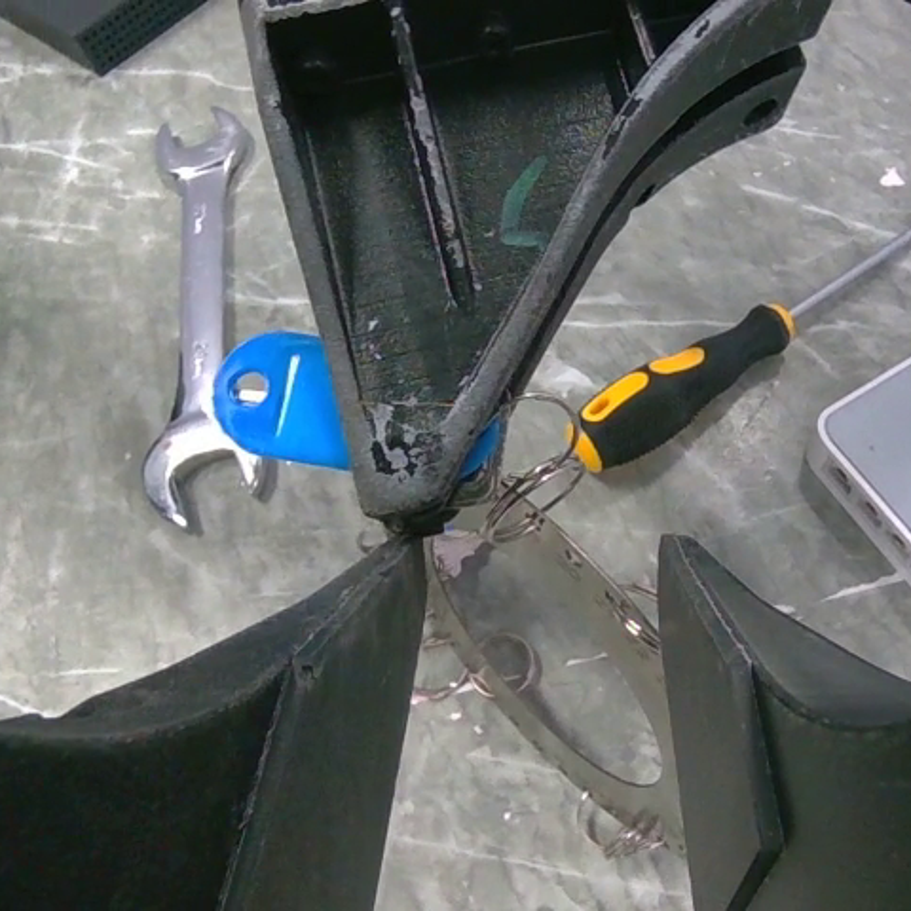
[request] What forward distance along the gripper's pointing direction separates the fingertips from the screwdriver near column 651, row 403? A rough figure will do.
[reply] 0.13 m
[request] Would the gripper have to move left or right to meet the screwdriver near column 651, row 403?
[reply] Right
